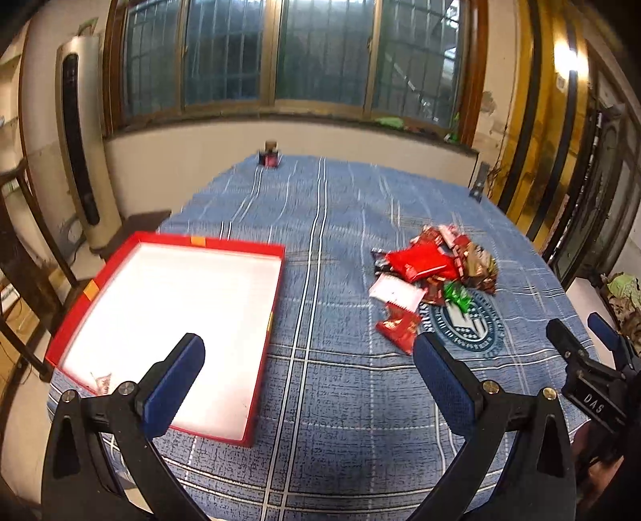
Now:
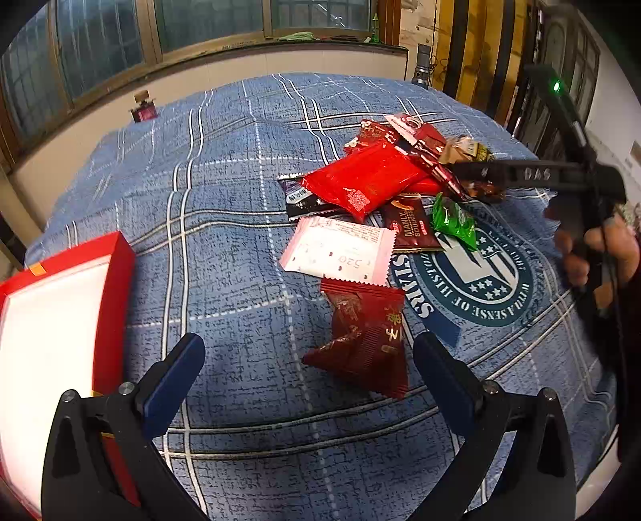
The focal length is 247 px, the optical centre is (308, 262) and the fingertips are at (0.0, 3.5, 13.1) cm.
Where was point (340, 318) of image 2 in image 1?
[392, 317]
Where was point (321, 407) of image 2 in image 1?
[376, 352]
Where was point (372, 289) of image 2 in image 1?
[407, 312]
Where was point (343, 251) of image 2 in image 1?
[398, 293]
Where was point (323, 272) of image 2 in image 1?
[387, 299]
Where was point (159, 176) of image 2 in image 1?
[302, 222]
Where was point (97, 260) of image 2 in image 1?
[260, 255]
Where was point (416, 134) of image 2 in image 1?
[455, 241]
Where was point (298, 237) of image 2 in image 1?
[379, 282]
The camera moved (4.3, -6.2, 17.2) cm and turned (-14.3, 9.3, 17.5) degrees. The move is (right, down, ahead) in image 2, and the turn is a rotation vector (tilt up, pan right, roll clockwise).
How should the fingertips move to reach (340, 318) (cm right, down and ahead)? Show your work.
Same point in image 1: (392, 317)
Lens distortion: small
Without the rotation = (392, 317) rotated by (14.3, -9.3, -17.5) degrees = (352, 234)
Shift in y = 234 - 318 = -84 px
Pixels from centre = 234 - 262 = -28 px
Depth = (focal length · move down - pixels from centre · move ahead) / shift = (247 · (-6.2) - (-28) · 17.2) / (-84) = (-1531.4 - (-481.6)) / (-84) = -1049.8 / (-84) = 12.5 cm
Right of the camera = (x - centre x) · depth / focal length = (340 - 308) · 12.5 / 247 = 1.6 cm
Down from the camera = (y - centre y) · depth / focal length = (318 - 262) · 12.5 / 247 = 2.8 cm
Offset = (right, down, depth) - fingertips = (1.6, 2.8, 12.5) - (0.0, 3.5, 13.1) = (1.6, -0.7, -0.6) cm
Would closing now pinch that exact spot? yes
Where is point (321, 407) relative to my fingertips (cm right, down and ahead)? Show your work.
Same point in image 1: (376, 352)
Lens distortion: significant, but it mostly cancels in the depth
Without the rotation = (376, 352) rotated by (14.3, -9.3, -17.5) degrees = (345, 269)
Shift in y = 269 - 407 = -138 px
Pixels from centre = 269 - 262 = 7 px
Depth = (focal length · move down - pixels from centre · move ahead) / shift = (247 · (-6.2) - 7 · 17.2) / (-138) = (-1531.4 - 120.4) / (-138) = -1651.8 / (-138) = 12.0 cm
Right of the camera ≈ 0.7 cm
Down from the camera ≈ 8.0 cm
Offset = (right, down, depth) - fingertips = (0.7, 8.0, 12.0) - (0.0, 3.5, 13.1) = (0.7, 4.5, -1.1) cm
Would closing now pinch that exact spot? no
